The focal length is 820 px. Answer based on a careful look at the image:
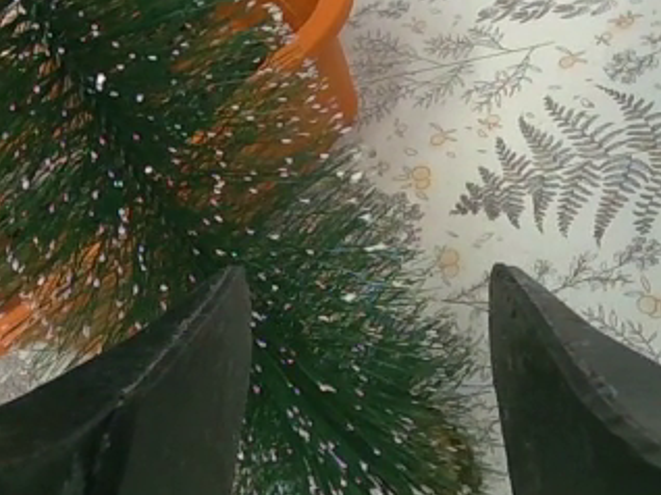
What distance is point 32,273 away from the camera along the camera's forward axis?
21.0 cm

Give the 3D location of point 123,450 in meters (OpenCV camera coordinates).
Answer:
(-0.019, 0.019, 0.079)

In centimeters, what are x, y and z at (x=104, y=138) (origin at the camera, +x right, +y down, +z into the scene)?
(-5.6, -2.7, 20.5)

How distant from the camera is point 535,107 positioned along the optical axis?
46.1cm

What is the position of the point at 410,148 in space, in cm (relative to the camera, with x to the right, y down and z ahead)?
(4.8, -5.9, 48.3)

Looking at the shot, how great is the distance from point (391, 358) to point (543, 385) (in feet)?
0.51

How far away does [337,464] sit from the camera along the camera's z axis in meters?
0.26

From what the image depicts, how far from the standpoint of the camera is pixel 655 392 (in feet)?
0.28

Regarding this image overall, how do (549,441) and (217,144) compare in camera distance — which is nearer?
(549,441)

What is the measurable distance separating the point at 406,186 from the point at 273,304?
25.2cm

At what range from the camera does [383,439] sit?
266 millimetres

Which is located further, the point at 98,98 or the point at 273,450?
the point at 273,450

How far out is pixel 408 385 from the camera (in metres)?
0.27

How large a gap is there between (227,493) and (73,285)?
105 mm

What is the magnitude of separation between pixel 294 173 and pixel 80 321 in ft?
0.23

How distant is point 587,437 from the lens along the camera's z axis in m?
0.08

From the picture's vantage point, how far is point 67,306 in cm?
22.0

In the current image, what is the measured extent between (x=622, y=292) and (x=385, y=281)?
193 mm

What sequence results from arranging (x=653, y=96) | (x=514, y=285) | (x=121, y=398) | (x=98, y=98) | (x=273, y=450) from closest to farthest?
(x=121, y=398) < (x=514, y=285) < (x=98, y=98) < (x=273, y=450) < (x=653, y=96)

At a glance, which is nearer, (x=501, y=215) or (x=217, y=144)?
(x=217, y=144)

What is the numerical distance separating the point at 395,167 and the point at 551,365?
389 millimetres

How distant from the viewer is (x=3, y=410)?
8.8 centimetres

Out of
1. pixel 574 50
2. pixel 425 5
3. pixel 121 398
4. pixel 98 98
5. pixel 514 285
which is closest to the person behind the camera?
pixel 121 398
